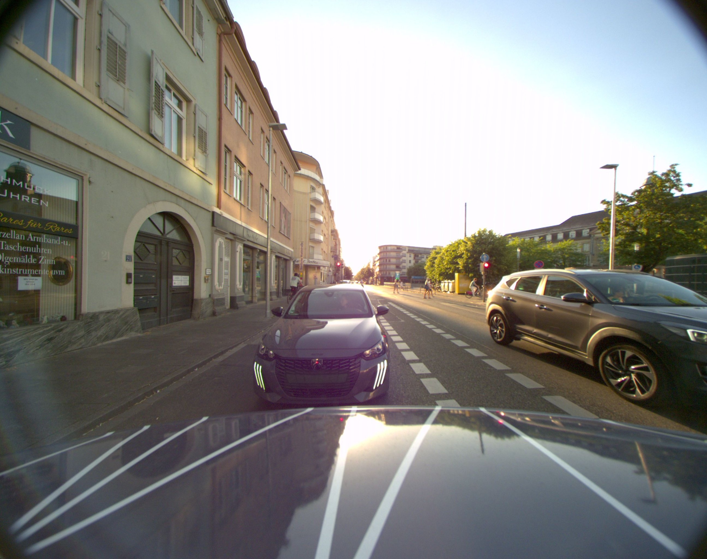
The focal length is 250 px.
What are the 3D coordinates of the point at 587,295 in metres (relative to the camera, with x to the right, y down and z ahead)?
(3.45, 0.20, 3.68)

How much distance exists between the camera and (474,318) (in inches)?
401

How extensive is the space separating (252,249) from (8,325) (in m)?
8.88

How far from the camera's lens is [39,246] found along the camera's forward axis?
459 cm

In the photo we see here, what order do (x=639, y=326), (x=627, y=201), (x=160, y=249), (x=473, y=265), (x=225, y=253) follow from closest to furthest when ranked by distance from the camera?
1. (x=639, y=326)
2. (x=160, y=249)
3. (x=225, y=253)
4. (x=627, y=201)
5. (x=473, y=265)

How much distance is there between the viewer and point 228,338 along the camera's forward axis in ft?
21.7

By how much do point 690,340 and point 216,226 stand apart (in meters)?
11.1

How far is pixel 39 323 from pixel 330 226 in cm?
5343

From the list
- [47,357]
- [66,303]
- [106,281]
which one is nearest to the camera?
[47,357]

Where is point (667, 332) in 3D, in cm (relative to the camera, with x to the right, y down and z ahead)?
(335, 54, 266)

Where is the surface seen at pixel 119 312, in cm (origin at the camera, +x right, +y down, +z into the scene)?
(-527, 68, 555)

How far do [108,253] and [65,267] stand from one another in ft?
2.46

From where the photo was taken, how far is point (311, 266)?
130 ft

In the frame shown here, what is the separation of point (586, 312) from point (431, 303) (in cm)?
1326

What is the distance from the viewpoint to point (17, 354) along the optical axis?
12.5 ft

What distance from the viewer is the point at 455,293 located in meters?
29.5

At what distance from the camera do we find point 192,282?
8.41 m

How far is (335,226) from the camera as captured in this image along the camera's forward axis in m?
69.1

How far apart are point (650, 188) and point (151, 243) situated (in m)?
24.8

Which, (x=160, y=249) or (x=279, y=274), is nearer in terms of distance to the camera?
(x=160, y=249)

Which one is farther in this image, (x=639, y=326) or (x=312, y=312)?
(x=312, y=312)

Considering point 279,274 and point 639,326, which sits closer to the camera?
point 639,326

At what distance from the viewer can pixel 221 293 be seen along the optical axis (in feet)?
31.7
